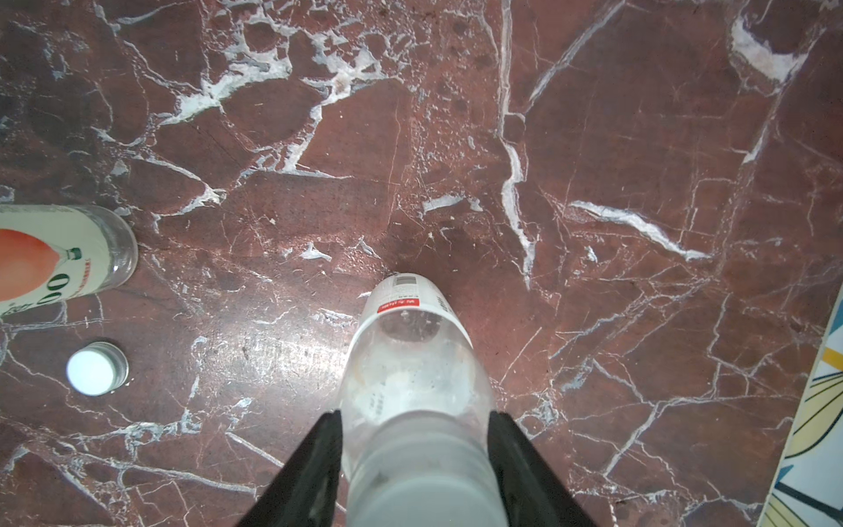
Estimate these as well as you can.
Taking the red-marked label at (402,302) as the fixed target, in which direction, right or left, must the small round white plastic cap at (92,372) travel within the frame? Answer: right
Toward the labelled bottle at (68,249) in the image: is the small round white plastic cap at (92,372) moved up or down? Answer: up
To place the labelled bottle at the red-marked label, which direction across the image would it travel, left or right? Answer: right
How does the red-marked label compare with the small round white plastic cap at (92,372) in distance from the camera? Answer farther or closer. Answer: closer
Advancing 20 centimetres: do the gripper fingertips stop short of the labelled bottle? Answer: no
